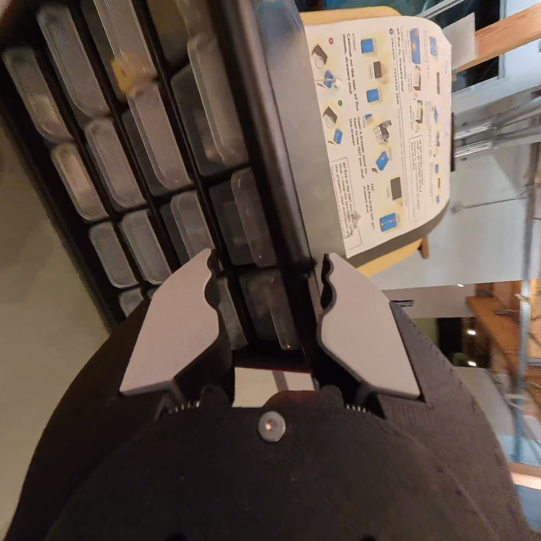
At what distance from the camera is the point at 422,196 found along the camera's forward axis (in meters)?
0.375

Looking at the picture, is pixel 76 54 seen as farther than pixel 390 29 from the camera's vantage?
No

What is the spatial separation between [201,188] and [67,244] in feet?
0.515

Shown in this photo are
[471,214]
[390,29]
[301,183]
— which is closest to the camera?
[301,183]

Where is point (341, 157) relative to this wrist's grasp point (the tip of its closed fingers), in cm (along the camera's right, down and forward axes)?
(9.5, -14.1, 16.2)

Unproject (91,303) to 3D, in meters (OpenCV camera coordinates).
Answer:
(-0.171, 0.032, 0.217)

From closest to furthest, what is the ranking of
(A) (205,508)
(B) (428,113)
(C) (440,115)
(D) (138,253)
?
(A) (205,508)
(D) (138,253)
(B) (428,113)
(C) (440,115)

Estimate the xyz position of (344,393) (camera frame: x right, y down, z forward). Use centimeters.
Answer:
(2.2, 3.7, 6.8)

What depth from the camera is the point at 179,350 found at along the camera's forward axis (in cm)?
6.9

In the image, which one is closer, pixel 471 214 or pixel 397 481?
pixel 397 481

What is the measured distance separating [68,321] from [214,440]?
0.743ft

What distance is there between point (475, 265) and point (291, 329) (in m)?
5.093

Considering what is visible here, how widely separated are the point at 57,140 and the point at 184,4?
0.138m

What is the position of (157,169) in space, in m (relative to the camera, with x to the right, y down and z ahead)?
(-0.066, -0.059, 0.134)

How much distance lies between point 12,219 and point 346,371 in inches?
10.23

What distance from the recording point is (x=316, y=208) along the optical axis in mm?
162

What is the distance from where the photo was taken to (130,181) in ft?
0.518

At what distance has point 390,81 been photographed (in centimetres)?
30.7

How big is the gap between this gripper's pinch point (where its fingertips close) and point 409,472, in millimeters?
114

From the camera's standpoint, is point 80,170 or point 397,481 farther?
point 80,170

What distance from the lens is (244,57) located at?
9.8 cm

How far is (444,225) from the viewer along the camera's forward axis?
151.17 inches

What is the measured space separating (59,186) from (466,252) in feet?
16.624

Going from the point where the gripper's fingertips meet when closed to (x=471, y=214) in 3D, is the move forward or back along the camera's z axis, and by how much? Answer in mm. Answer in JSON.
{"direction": "forward", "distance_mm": 3498}

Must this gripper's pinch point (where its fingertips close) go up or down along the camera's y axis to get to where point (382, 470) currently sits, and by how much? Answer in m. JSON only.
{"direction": "down", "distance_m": 0.048}

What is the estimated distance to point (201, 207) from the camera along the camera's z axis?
146 millimetres

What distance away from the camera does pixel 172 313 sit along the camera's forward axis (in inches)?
3.24
